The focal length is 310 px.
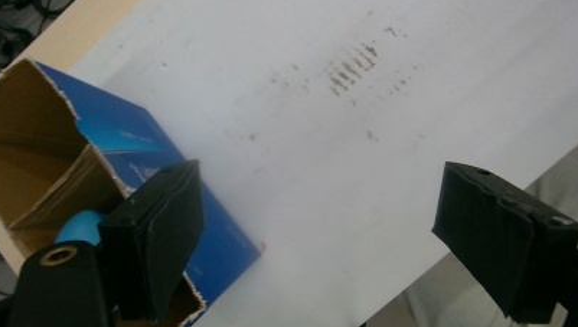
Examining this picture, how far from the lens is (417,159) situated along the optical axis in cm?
36.9

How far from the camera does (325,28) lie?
0.392 m

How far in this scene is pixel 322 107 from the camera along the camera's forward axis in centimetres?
38.6

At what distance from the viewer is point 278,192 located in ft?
1.268

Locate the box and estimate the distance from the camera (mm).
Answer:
(149, 146), 331 mm

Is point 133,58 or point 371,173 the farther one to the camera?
point 133,58

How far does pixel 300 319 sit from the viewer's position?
1.229 feet

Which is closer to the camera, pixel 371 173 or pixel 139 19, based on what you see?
pixel 371 173

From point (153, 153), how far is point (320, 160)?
0.619 feet

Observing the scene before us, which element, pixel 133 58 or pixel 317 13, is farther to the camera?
pixel 133 58

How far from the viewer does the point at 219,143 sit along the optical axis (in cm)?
39.9

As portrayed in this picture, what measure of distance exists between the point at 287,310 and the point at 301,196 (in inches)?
5.49

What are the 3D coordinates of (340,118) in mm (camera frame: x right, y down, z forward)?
(63, -54, 383)

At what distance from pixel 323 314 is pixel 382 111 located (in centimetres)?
25.4

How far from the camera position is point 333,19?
1.284ft

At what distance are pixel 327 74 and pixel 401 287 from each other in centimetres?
27.0

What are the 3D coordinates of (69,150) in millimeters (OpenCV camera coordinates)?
(-264, -16, 375)

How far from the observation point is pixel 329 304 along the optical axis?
37.1 centimetres
